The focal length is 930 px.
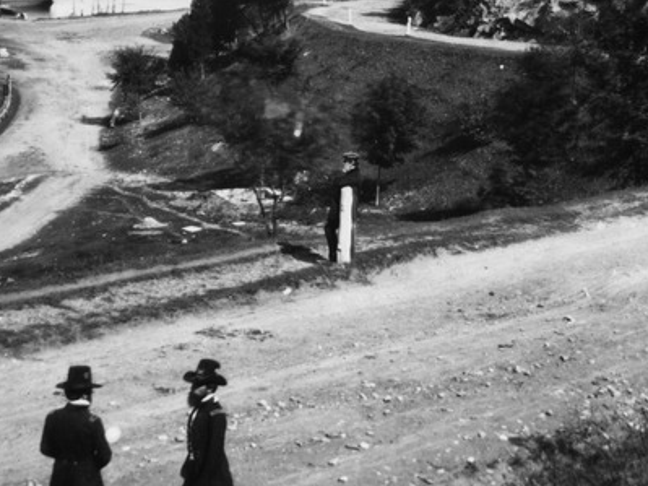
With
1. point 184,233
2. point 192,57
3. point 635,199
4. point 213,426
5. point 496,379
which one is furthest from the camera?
point 192,57

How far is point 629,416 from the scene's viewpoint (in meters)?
10.1

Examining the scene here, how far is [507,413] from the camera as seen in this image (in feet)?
34.0

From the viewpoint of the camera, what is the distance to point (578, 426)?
9.92 metres

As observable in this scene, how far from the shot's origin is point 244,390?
10819 mm

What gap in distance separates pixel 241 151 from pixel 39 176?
16708mm

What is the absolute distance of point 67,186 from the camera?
4884 centimetres

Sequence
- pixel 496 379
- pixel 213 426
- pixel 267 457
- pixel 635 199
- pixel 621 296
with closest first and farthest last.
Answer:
1. pixel 213 426
2. pixel 267 457
3. pixel 496 379
4. pixel 621 296
5. pixel 635 199

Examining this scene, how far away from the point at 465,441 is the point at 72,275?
7.47 meters

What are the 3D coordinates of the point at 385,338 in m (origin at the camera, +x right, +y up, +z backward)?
(0.83, -1.28, -12.35)

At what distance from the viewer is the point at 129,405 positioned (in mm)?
10359

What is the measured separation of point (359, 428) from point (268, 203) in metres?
31.9

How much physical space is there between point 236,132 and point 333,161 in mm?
5462

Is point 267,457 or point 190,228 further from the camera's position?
point 190,228

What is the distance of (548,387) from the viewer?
10.9 m

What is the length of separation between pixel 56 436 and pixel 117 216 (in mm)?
34265

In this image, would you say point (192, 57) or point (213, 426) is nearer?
point (213, 426)

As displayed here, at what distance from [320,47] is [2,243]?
28849mm

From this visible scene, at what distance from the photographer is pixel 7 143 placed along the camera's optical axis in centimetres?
6042

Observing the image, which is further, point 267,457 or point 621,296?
point 621,296

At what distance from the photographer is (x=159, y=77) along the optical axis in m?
76.5

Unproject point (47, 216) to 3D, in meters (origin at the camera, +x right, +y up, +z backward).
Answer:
(-12.34, 1.16, -42.57)

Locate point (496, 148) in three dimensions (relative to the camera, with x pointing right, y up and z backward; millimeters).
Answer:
(7227, 3956, -38490)
